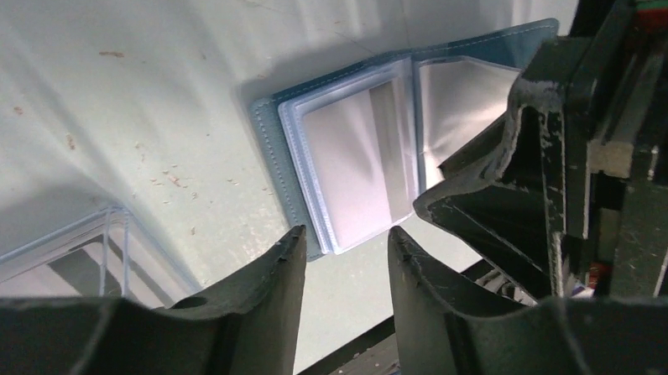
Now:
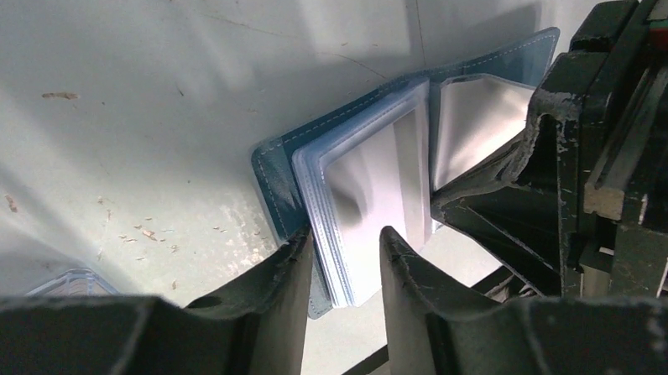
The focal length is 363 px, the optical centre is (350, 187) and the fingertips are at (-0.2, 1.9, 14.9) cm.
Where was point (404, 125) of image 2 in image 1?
[383, 94]
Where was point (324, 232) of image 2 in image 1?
[308, 185]
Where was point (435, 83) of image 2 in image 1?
[417, 61]
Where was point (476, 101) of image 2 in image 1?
[458, 81]
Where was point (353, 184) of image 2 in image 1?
[332, 142]
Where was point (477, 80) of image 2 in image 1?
[458, 62]
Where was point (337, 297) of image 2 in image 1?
[326, 246]
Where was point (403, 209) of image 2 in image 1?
[383, 176]
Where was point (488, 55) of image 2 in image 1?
[472, 39]
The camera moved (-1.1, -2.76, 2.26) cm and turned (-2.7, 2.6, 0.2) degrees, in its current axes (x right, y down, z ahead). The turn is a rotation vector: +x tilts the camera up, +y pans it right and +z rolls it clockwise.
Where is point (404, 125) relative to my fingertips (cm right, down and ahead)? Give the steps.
Same point in image 1: (383, 94)
Lens distortion: small
Corrected for the turn = (383, 94) rotated by (2.7, -2.6, -0.2) degrees = (366, 76)
Parallax in y = 76 - 125 = -49 px
Pixels from centre = 76 - 187 = -111 px
Depth = (focal length × move down - pixels from centre × move ahead) / parallax = (363 × (-2.76) - (-111) × 2.26) / (-49) = (-1001.88 - (-250.86)) / (-49) = -751.02 / (-49) = 15.3 cm
Right of the camera = (x - centre x) × depth / focal length = (404 - 350) × 15.3 / 363 = 2.3 cm
Down from the camera = (y - centre y) × depth / focal length = (125 - 187) × 15.3 / 363 = -2.6 cm
From the fingertips = (right, down, depth) - fingertips = (2.3, -2.6, 15.3) - (-0.2, 1.9, 14.9) = (2.5, -4.5, 0.4) cm
Between the fingers? no
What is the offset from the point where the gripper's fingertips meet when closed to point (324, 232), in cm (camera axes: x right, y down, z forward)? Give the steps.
Same point in image 1: (308, 185)
Lens distortion: small
Corrected for the turn = (308, 185) rotated by (2.7, -2.6, -0.2) degrees = (291, 168)
Parallax in y = 168 - 232 = -64 px
Pixels from centre = 168 - 187 = -19 px
Depth = (focal length × move down - pixels from centre × move ahead) / parallax = (363 × (-2.76) - (-19) × 2.26) / (-64) = (-1001.88 - (-42.94)) / (-64) = -958.94 / (-64) = 15.0 cm
Right of the camera = (x - centre x) × depth / focal length = (324 - 350) × 15.0 / 363 = -1.1 cm
Down from the camera = (y - centre y) × depth / focal length = (232 - 187) × 15.0 / 363 = 1.9 cm
From the fingertips = (right, down, depth) - fingertips = (-1.1, 1.9, 15.0) - (-0.2, 1.9, 14.9) = (-0.9, 0.0, 0.1) cm
Between the fingers? yes
